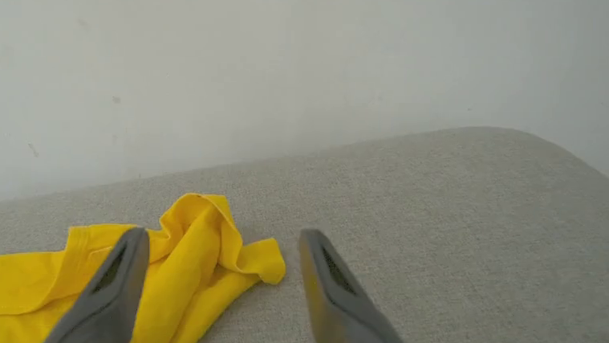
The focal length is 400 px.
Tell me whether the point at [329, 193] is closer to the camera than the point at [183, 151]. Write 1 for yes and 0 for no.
1

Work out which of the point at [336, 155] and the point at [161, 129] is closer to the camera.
the point at [336, 155]

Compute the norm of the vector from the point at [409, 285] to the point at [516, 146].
9.0 inches

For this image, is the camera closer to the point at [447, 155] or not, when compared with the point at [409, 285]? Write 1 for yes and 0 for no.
0

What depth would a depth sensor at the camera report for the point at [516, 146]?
16.4 inches

